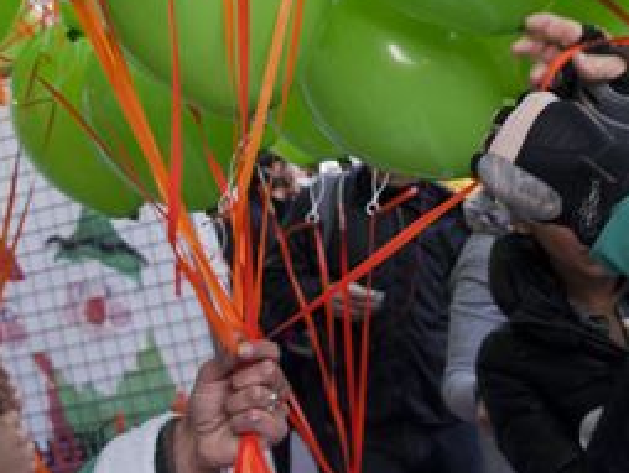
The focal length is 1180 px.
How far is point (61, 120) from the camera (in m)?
1.917
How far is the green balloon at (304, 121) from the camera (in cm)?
180.5
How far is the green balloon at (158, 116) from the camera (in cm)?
166.9
